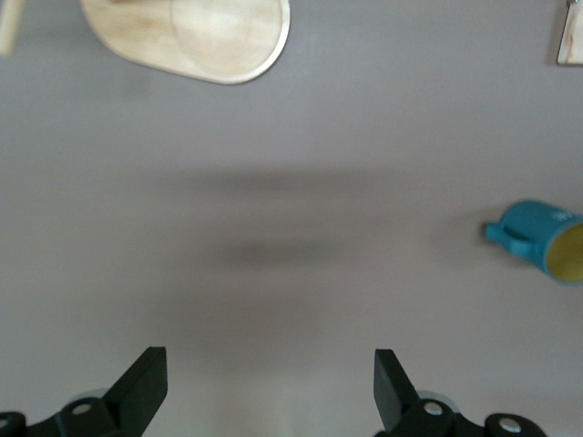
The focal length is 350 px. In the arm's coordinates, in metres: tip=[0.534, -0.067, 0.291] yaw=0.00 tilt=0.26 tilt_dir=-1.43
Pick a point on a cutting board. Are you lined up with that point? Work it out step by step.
Cutting board: at (223, 41)
Spot straight below the gripper: (276, 191)
Gap right in the image ≈ -0.050 m
Gap up in the image ≈ 0.172 m
Image right, in the arm's axes = (cos(yaw), sin(yaw)) = (cos(0.00), sin(0.00)) = (1.000, 0.000)
Image up, in the arm's axes = (-sin(yaw), cos(yaw)) = (0.000, 1.000)
Move = gap right × image right + gap up × image up = -0.050 × (1.000, 0.000) + 0.172 × (0.000, 1.000) = (-0.050, 0.172) m
New position = tip + move = (0.534, -0.067) + (-0.050, 0.172) = (0.484, 0.105) m
Length of the move = √((-0.050)² + 0.172²) = 0.179 m
Lined up (within 0.02 m)? 0.179 ≥ 0.02, so no
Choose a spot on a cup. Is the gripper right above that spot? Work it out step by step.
Cup: at (541, 232)
Spot straight below the gripper: (276, 191)
Gap right in the image ≈ 0.300 m
Gap up in the image ≈ -0.037 m
Image right, in the arm's axes = (cos(yaw), sin(yaw)) = (cos(0.00), sin(0.00)) = (1.000, 0.000)
Image up, in the arm's axes = (-sin(yaw), cos(yaw)) = (0.000, 1.000)
Move = gap right × image right + gap up × image up = 0.300 × (1.000, 0.000) + (-0.037) × (0.000, 1.000) = (0.300, -0.037) m
New position = tip + move = (0.534, -0.067) + (0.300, -0.037) = (0.834, -0.104) m
Length of the move = √(0.300² + (-0.037)²) = 0.302 m
Lined up (within 0.02 m)? 0.302 ≥ 0.02, so no
